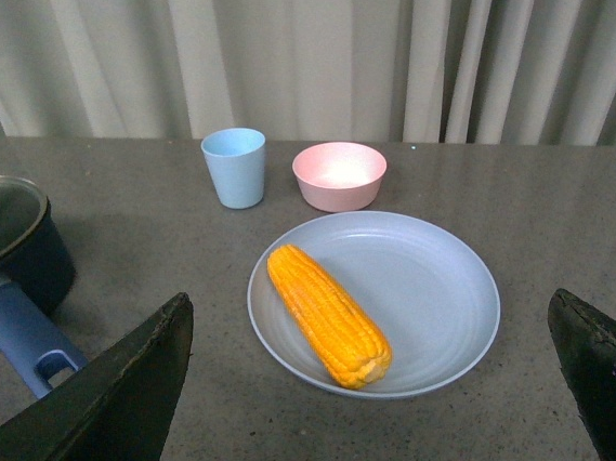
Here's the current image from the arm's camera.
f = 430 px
[request] need width of the corn
[reply] 4.9 centimeters
[request] Estimate depth: the corn.
[reply] 34.1 centimeters
